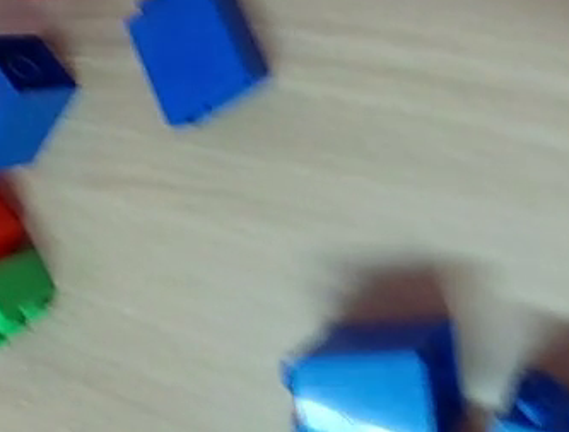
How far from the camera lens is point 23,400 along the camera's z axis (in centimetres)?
29.3

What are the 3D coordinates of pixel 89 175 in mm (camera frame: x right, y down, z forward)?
(-70, -16, 253)

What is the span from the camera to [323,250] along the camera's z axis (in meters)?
0.216

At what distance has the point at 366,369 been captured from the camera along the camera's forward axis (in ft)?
0.594

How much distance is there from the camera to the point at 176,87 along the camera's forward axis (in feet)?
0.695

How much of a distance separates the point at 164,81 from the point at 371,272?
0.084 metres

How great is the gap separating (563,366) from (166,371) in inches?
5.38

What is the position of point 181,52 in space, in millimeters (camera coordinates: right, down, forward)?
(-31, -49, 209)

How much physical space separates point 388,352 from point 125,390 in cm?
12.5

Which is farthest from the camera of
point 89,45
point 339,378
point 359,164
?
point 89,45

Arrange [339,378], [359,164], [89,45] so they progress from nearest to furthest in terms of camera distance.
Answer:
[339,378] < [359,164] < [89,45]

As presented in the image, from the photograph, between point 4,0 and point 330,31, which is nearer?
point 330,31

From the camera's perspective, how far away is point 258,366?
233mm

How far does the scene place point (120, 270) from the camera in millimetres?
253

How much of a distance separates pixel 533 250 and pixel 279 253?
0.254 feet

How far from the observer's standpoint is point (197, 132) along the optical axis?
0.751 feet

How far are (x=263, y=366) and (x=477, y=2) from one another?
0.131 m

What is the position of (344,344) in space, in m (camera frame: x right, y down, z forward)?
(0.016, 0.035, 0.195)

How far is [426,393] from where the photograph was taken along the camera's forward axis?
175mm

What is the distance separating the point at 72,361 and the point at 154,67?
0.412ft

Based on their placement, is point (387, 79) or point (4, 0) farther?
point (4, 0)

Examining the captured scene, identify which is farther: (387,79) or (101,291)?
(101,291)

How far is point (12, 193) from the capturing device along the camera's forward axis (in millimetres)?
273
